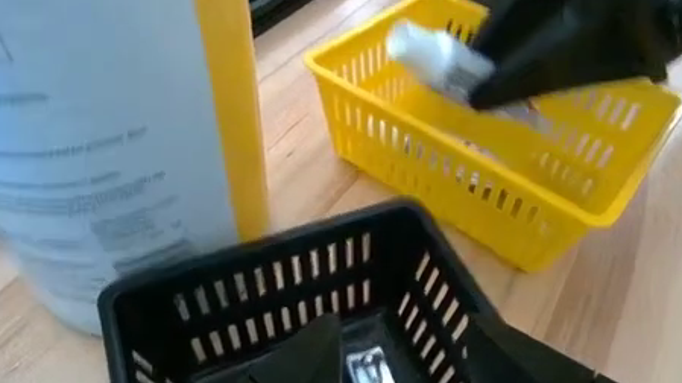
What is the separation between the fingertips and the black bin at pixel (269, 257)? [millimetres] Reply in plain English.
From the fingertips, the distance to the black bin at pixel (269, 257) comes to 74 millimetres.
